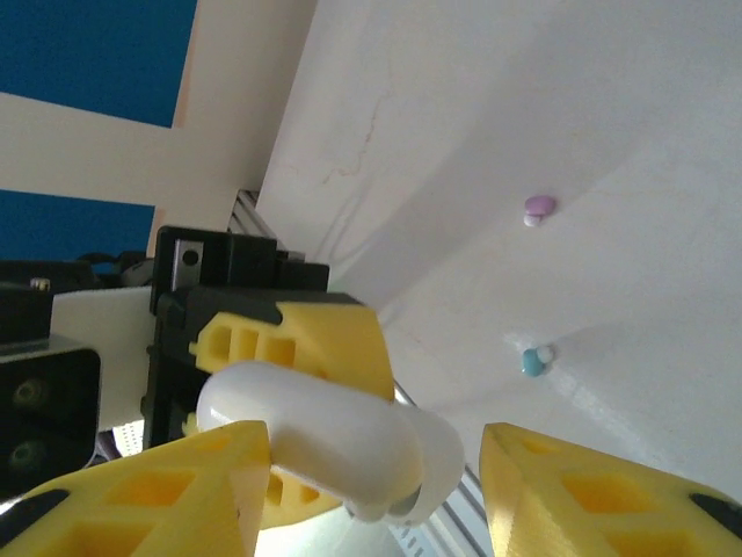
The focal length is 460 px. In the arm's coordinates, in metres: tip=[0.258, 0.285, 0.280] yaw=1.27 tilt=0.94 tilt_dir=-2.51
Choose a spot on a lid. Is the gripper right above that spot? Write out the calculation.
Lid: pixel (304, 435)
Where the gripper would land: (375, 441)
Error right in the image ≈ -0.013 m
Error up in the image ≈ 0.000 m
Image right, in the arm's axes = (cos(yaw), sin(yaw)) = (cos(1.27), sin(1.27)) = (0.296, 0.955)
Image up, in the arm's axes = (-sin(yaw), cos(yaw)) = (-0.955, 0.296)
Move = error right × image right + error up × image up = -0.013 × (0.296, 0.955) + 0.000 × (-0.955, 0.296) = (-0.004, -0.012) m
New position = tip + move = (0.258, 0.285) + (-0.004, -0.012) = (0.254, 0.273) m
Distance to move = √((-0.004)² + (-0.012)²) = 0.013 m
Lined up (within 0.02 m)? 0.013 < 0.02, so yes
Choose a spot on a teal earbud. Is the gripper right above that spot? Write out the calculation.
Teal earbud: pixel (532, 361)
Where the gripper would land: (375, 441)
Error right in the image ≈ -0.108 m (measured parallel to the ground, though from here the point appears right of the landing spot)
Error up in the image ≈ -0.020 m (measured parallel to the ground, though from here the point appears above the landing spot)
Image right, in the arm's axes = (cos(yaw), sin(yaw)) = (cos(1.27), sin(1.27)) = (0.296, 0.955)
Image up, in the arm's axes = (-sin(yaw), cos(yaw)) = (-0.955, 0.296)
Move = error right × image right + error up × image up = -0.108 × (0.296, 0.955) + (-0.020) × (-0.955, 0.296) = (-0.013, -0.109) m
New position = tip + move = (0.258, 0.285) + (-0.013, -0.109) = (0.245, 0.176) m
Distance to move = √((-0.013)² + (-0.109)²) = 0.110 m
Lined up (within 0.02 m)? 0.110 ≥ 0.02, so no
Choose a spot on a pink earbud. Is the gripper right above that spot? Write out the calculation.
Pink earbud: pixel (539, 209)
Where the gripper would land: (375, 441)
Error right in the image ≈ -0.102 m (measured parallel to the ground, though from here the point appears right of the landing spot)
Error up in the image ≈ 0.095 m
Image right, in the arm's axes = (cos(yaw), sin(yaw)) = (cos(1.27), sin(1.27)) = (0.296, 0.955)
Image up, in the arm's axes = (-sin(yaw), cos(yaw)) = (-0.955, 0.296)
Move = error right × image right + error up × image up = -0.102 × (0.296, 0.955) + 0.095 × (-0.955, 0.296) = (-0.121, -0.069) m
New position = tip + move = (0.258, 0.285) + (-0.121, -0.069) = (0.137, 0.216) m
Distance to move = √((-0.121)² + (-0.069)²) = 0.139 m
Lined up (within 0.02 m)? 0.139 ≥ 0.02, so no
